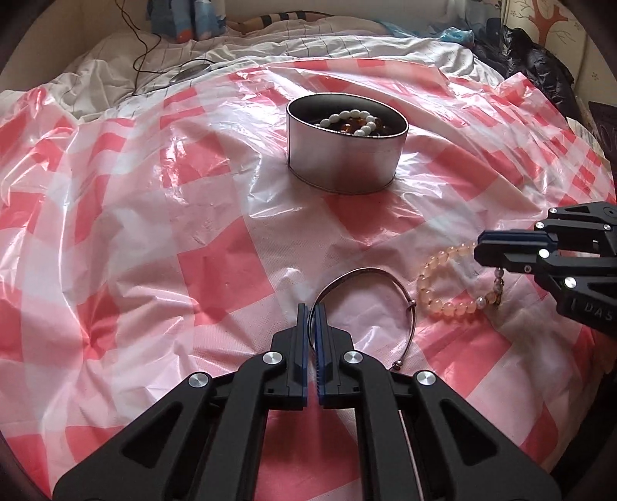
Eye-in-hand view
> From where this photo was taken, how far away is the round metal tin at column 343, row 154, in centimeters? Just the number.
14.8
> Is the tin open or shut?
The tin is open.
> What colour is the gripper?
The gripper is black.
> Tell me the distance from the camera to the pink checked plastic sheet at column 154, row 231. I need it in centimeters. Just the number.
13.9
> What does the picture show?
Black gripper jaws reach over a checked plastic sheet with a thin bangle, a beaded bracelet and a round metal tin holding more beads.
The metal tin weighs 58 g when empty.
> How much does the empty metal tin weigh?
The empty metal tin weighs 58 g.
